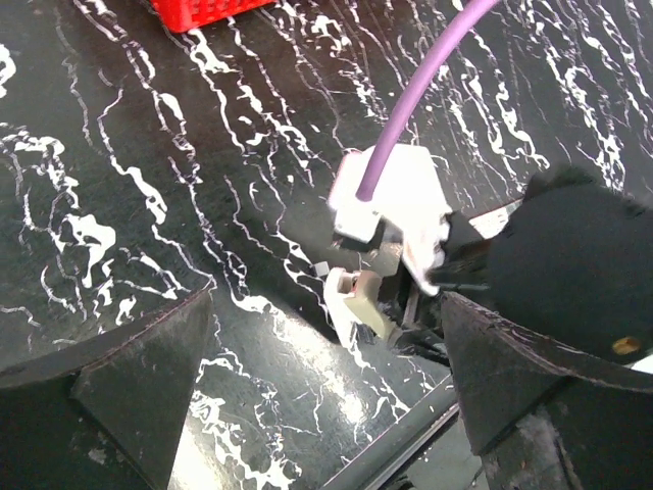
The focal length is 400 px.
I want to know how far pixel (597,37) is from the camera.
I'd estimate 575 mm.
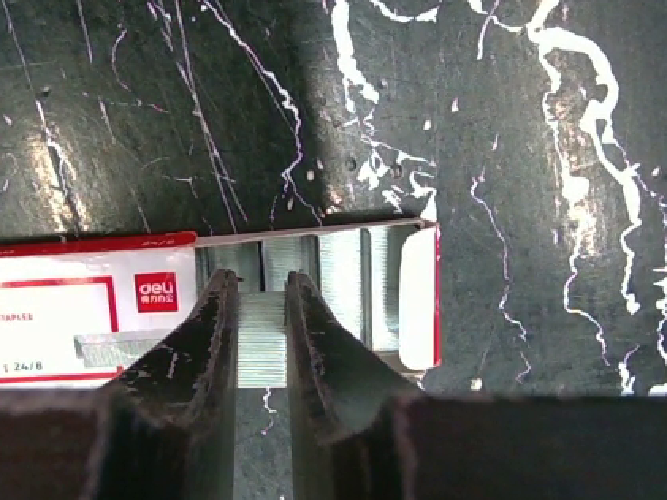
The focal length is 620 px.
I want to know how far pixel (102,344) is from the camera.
I'd estimate 150 mm.
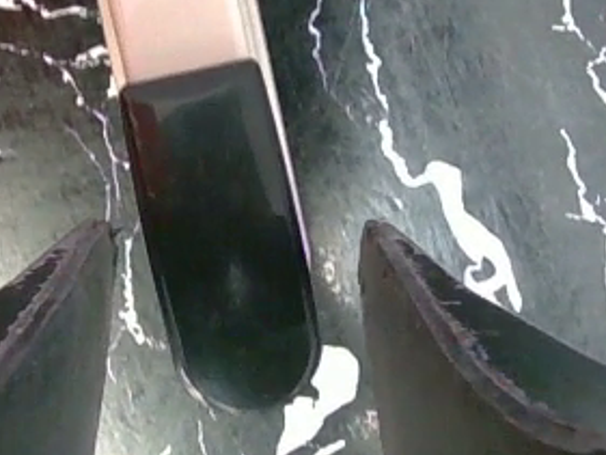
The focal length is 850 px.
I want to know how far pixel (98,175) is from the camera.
I'd estimate 200 mm.
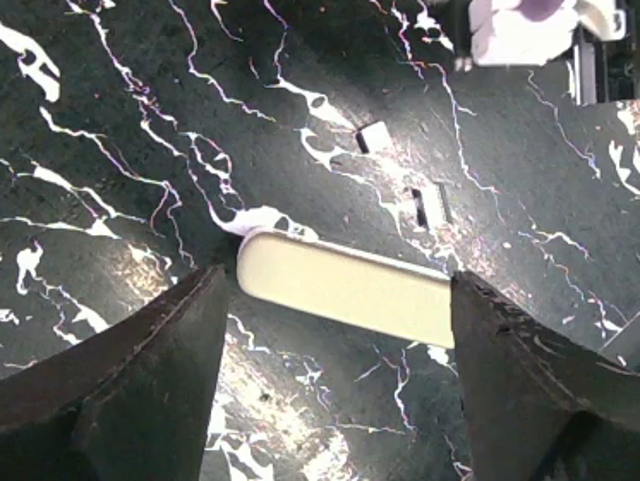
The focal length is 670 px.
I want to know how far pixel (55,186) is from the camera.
I'd estimate 303 mm.
